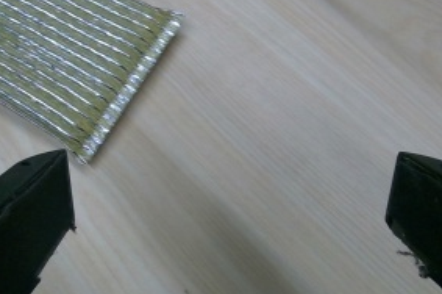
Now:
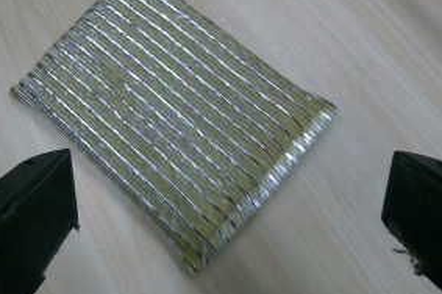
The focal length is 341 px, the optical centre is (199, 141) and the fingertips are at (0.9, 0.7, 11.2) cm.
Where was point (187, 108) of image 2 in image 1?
[60, 36]
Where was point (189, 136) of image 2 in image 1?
[63, 56]
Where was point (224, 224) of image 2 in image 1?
[101, 119]
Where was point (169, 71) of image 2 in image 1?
[42, 11]
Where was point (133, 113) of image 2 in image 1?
[16, 48]
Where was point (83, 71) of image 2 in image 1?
out of view
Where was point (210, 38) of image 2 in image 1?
out of view
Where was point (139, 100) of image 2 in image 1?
[20, 38]
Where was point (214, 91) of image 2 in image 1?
[80, 19]
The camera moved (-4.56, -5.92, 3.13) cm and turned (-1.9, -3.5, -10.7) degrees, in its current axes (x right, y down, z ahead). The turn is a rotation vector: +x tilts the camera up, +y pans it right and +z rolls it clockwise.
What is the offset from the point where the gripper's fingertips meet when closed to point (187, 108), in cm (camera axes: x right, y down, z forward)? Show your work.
Match in image 1: (60, 36)
Lens distortion: small
Corrected for the turn = (60, 36) rotated by (1.9, 3.5, 10.7) degrees = (105, 4)
Shift in y = 4 − 108 = -104 px
Pixels from centre = 4 − 141 = -137 px
Depth = (focal length × move down − pixels from centre × move ahead) ÷ shift = (341 × (-5.92) − (-137) × 3.13) ÷ (-104) = (-2018.72 − (-428.81)) ÷ (-104) = -1589.91 ÷ (-104) = 15.3 cm
Right of the camera = (x − centre x) × depth ÷ focal length = (187 − 199) × 15.3 ÷ 341 = -0.5 cm
Down from the camera = (y − centre y) × depth ÷ focal length = (108 − 141) × 15.3 ÷ 341 = -1.5 cm
From the fingertips = (right, down, depth) − fingertips = (-0.5, -1.5, 15.3) − (0.9, 0.7, 11.2) = (-1.4, -2.2, 4.1) cm
Would closing now pinch that exact spot? no
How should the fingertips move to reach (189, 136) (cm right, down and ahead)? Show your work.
Match in image 1: (63, 56)
Lens distortion: small
Corrected for the turn = (63, 56) rotated by (1.9, 3.5, 10.7) degrees = (104, 24)
Shift in y = 24 − 136 = -112 px
Pixels from centre = 24 − 141 = -117 px
Depth = (focal length × move down − pixels from centre × move ahead) ÷ shift = (341 × (-5.92) − (-117) × 3.13) ÷ (-112) = (-2018.72 − (-366.21)) ÷ (-112) = -1652.51 ÷ (-112) = 14.8 cm
Right of the camera = (x − centre x) × depth ÷ focal length = (189 − 199) × 14.8 ÷ 341 = -0.4 cm
Down from the camera = (y − centre y) × depth ÷ focal length = (136 − 141) × 14.8 ÷ 341 = -0.2 cm
From the fingertips = (right, down, depth) − fingertips = (-0.4, -0.2, 14.8) − (0.9, 0.7, 11.2) = (-1.3, -0.9, 3.6) cm
Would closing now pinch that exact spot? no
